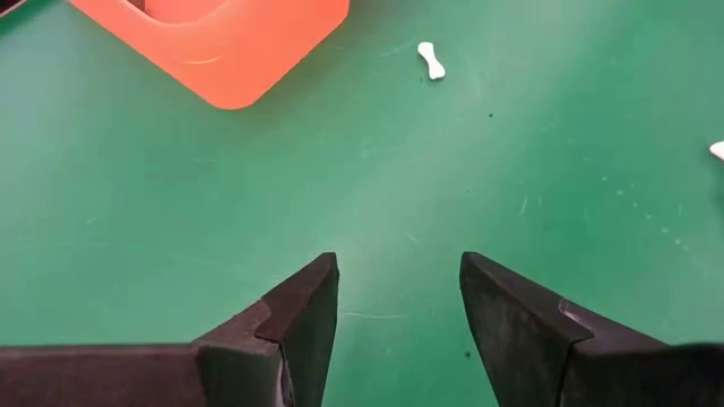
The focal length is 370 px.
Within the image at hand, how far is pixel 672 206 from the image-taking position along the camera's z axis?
0.190m

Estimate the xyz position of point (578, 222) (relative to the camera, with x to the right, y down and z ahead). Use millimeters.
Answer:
(110, 7, 187)

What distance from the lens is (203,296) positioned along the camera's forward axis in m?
0.171

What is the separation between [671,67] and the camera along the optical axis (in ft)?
0.741

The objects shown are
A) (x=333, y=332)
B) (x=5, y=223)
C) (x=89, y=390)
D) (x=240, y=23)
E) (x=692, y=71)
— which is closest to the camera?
(x=89, y=390)

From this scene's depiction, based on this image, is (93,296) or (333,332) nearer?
(333,332)

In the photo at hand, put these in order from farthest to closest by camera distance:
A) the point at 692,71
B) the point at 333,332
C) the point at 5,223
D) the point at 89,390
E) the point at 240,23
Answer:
the point at 692,71
the point at 5,223
the point at 240,23
the point at 333,332
the point at 89,390

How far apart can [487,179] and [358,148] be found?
72 mm

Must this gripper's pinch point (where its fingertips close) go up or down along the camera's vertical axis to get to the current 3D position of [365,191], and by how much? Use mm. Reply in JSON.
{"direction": "up", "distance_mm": 28}

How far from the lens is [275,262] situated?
0.177 m

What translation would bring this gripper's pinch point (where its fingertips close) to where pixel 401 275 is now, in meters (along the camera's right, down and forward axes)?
(0.007, 0.013, 0.066)

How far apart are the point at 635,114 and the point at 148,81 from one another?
0.290 meters

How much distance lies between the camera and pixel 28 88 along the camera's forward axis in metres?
0.216

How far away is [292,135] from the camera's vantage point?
206mm

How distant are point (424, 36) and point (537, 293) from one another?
0.204 m

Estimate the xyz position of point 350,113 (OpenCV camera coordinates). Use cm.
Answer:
(-0.9, -5.5, 21.2)

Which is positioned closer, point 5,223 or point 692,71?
point 5,223

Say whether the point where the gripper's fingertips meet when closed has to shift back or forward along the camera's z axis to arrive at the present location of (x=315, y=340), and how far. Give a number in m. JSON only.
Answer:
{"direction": "back", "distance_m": 0.031}

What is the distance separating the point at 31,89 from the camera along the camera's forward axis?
0.708 feet

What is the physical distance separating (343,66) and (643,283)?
7.85 inches

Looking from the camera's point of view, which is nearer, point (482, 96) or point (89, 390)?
point (89, 390)

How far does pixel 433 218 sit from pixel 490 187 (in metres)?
0.036

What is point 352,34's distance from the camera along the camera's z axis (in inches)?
9.29

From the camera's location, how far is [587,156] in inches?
7.93

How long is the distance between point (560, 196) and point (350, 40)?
157mm

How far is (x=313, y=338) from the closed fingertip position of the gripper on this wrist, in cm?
3.9

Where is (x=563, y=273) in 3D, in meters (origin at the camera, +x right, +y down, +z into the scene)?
(0.097, 0.031, 0.177)
